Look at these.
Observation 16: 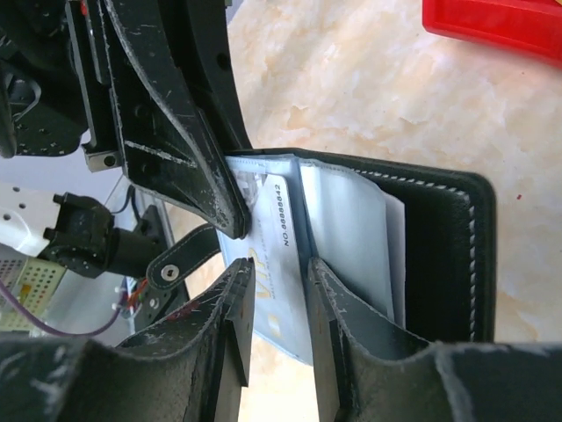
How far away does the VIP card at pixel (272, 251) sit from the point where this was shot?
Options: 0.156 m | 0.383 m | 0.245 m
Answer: 0.156 m
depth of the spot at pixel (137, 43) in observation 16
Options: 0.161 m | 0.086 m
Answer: 0.161 m
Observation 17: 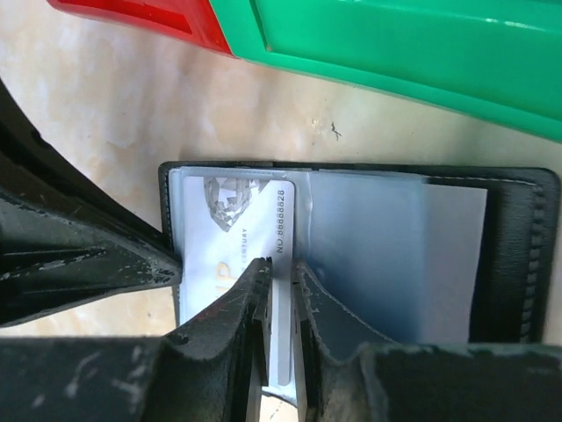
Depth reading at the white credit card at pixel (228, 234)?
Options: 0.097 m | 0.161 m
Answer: 0.161 m
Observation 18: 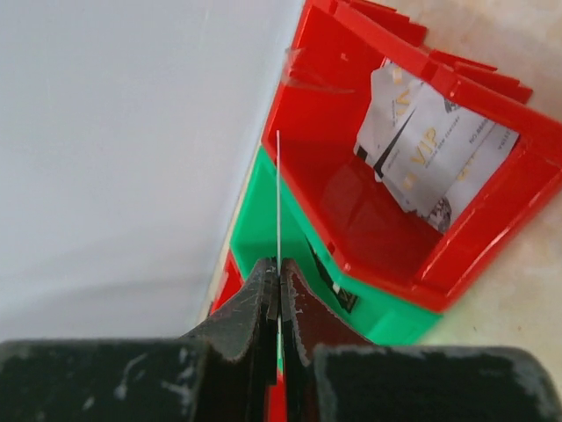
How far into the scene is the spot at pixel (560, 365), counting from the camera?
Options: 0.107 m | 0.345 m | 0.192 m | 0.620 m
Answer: 0.192 m
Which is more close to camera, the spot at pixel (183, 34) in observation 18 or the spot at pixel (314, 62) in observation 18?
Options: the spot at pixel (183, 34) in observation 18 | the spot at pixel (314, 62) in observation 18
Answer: the spot at pixel (314, 62) in observation 18
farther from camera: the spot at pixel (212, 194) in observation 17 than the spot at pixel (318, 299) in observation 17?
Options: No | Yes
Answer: Yes
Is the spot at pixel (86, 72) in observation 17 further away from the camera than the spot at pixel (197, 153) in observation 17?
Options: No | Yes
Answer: Yes
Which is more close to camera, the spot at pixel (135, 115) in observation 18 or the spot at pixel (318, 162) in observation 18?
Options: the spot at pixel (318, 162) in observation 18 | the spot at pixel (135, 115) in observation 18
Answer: the spot at pixel (318, 162) in observation 18
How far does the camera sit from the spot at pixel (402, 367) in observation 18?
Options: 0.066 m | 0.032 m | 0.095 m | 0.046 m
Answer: 0.032 m
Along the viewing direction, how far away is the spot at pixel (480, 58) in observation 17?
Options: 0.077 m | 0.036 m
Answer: 0.077 m
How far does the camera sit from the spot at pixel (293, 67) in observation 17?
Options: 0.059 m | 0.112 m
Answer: 0.112 m
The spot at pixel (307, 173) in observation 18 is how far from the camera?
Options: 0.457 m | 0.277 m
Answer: 0.277 m
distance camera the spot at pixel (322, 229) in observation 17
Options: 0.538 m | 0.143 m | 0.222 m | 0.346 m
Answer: 0.143 m
